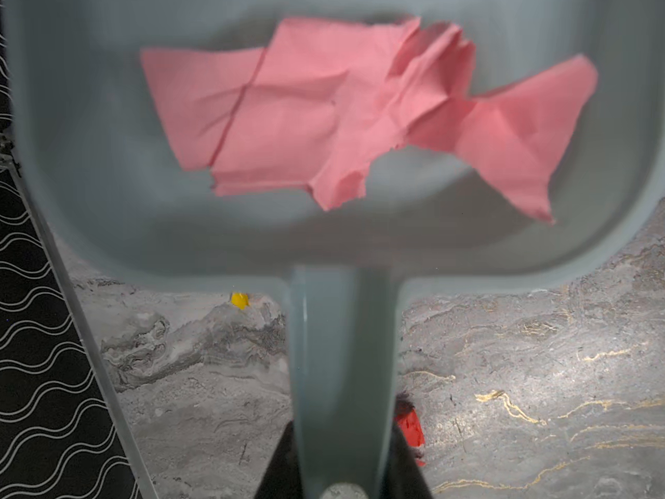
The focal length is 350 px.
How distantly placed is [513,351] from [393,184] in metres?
0.362

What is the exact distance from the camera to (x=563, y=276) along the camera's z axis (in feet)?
0.193

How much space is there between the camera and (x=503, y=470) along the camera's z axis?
1.219 feet

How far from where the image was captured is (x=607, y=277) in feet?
1.139

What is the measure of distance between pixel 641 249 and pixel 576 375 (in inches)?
5.43

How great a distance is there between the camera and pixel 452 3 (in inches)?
2.63

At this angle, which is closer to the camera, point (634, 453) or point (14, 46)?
point (14, 46)

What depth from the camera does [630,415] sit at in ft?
1.132

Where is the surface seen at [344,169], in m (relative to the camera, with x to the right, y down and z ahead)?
(0.003, -0.016, 0.076)

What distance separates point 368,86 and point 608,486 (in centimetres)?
47.4

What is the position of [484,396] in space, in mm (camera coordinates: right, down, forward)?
(166, 150, 374)

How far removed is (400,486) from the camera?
0.066 metres

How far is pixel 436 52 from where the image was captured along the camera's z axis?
0.222 ft

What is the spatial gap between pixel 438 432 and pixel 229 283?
0.393 m

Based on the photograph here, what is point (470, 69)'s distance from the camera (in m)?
0.068

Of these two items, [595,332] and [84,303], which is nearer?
[595,332]

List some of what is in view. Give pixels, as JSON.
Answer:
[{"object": "dustpan", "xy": [100, 113]}]

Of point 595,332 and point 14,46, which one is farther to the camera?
point 595,332
